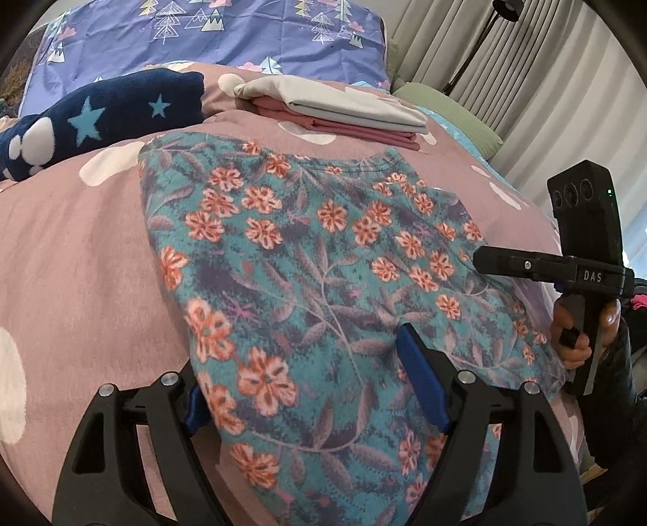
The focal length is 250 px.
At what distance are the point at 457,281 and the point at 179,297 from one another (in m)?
0.157

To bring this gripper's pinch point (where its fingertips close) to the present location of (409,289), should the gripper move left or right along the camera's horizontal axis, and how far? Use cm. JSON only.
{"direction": "right", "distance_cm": 5.0}

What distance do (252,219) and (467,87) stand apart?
1282 millimetres

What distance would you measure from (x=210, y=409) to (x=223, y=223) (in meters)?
0.079

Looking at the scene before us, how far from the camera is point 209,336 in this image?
7.6 cm

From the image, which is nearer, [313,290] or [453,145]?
[313,290]

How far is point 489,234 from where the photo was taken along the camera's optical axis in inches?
8.64

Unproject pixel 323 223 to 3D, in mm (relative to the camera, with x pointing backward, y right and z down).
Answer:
(-139, 1, -22)

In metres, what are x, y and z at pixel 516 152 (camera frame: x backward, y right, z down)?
(-0.762, 0.861, -0.490)

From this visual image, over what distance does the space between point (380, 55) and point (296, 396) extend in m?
1.273

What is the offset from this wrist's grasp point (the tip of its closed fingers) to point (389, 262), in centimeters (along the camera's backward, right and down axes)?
(-1.0, 3.9, -3.5)

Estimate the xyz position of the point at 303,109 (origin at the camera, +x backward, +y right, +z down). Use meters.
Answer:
(-0.221, -0.019, -0.158)

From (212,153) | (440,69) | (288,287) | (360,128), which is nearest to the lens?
(288,287)

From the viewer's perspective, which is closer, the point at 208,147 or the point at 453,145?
the point at 208,147

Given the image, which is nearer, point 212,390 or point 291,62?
point 212,390

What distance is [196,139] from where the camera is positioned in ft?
0.419

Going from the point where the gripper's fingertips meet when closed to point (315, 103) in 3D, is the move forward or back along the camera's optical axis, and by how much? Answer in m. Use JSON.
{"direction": "forward", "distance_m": 0.092}

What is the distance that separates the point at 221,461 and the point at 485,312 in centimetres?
16.7

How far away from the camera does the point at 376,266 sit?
0.135m

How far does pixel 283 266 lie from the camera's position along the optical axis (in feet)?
0.367

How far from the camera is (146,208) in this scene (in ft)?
0.327

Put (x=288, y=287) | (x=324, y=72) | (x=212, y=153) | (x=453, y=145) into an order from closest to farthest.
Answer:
(x=288, y=287)
(x=212, y=153)
(x=453, y=145)
(x=324, y=72)

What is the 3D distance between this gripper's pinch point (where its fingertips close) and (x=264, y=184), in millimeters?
87

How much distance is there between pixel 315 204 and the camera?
144 mm

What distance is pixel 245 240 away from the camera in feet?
0.360

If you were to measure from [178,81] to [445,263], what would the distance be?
0.317m

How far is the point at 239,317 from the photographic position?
86 millimetres
